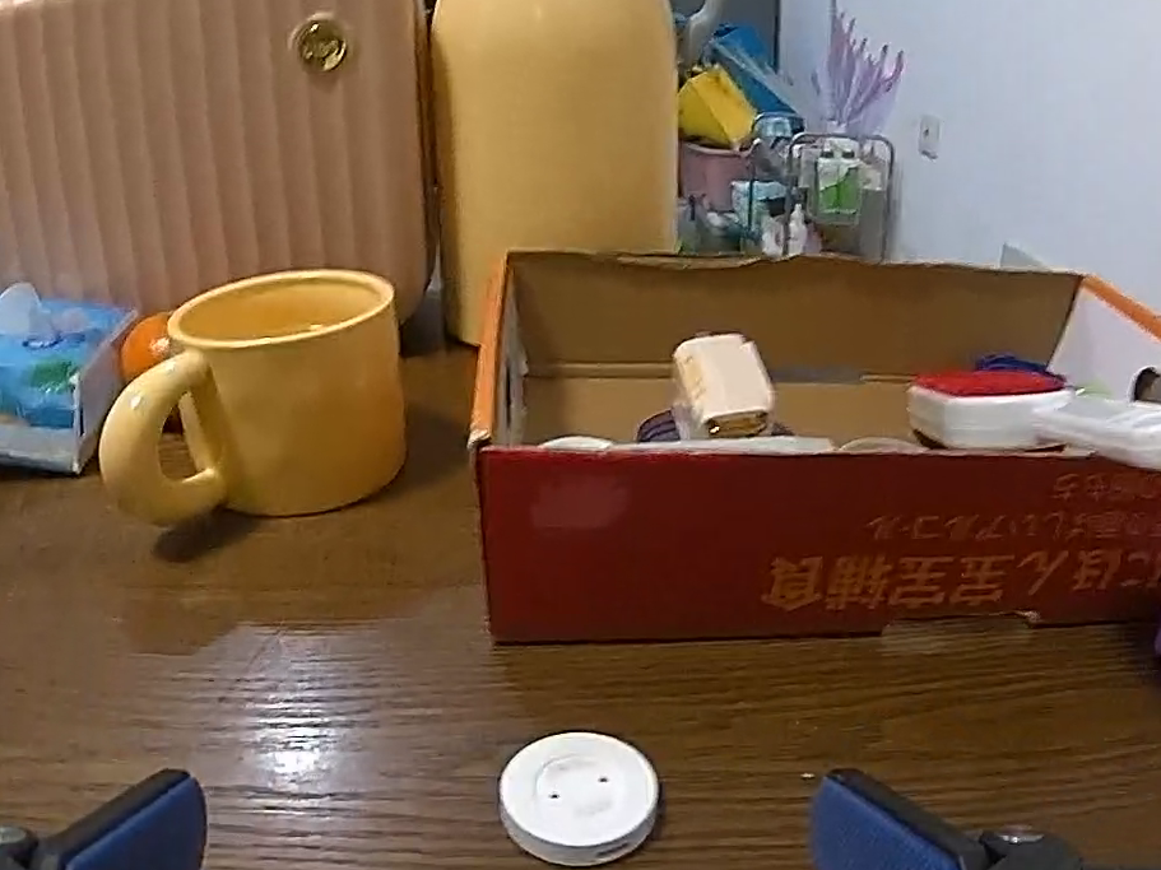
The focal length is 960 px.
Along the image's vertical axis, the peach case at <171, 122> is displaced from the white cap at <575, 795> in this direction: up.
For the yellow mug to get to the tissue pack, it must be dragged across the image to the left.
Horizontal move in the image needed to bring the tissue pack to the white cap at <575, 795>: right.
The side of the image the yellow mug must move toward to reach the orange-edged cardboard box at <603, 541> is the right.
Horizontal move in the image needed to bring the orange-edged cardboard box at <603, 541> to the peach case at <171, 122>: left.
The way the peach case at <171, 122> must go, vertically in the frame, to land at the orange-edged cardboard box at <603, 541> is down.
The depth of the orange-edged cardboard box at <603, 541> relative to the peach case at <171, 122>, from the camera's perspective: closer.
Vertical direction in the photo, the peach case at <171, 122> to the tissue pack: down.
